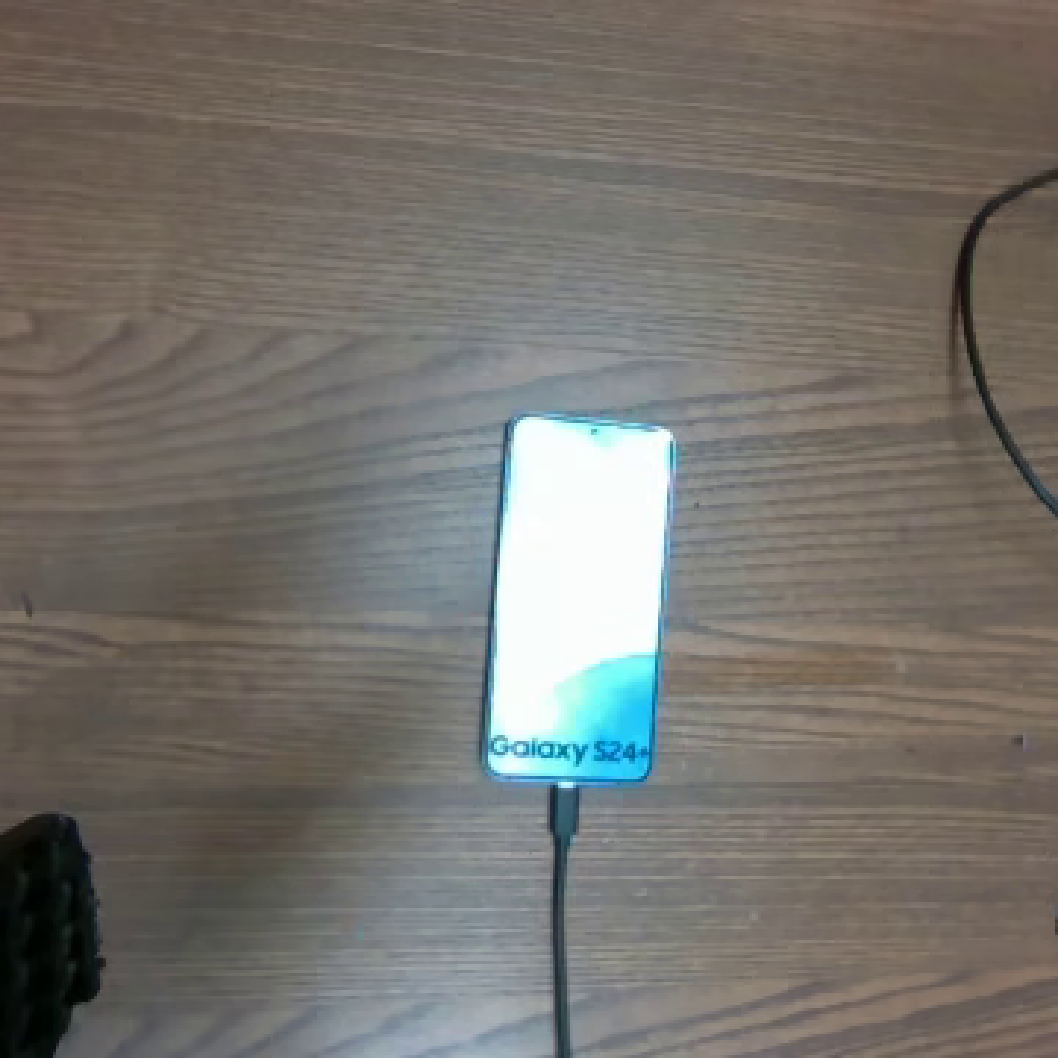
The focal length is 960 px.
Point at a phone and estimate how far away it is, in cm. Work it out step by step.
Position in the image: (583, 562)
Opposite edges: (566, 780), (591, 422)
Apparent size = √((591 − 566)² + (780 − 422)²) = 359 px
Real size ≈ 15.6 cm
Distance from the camera = focal length × real size / apparent size = 960 × 15.6 / 359 = 41.7 cm
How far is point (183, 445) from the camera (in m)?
0.397
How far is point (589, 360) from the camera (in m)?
0.434
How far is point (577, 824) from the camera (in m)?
0.417
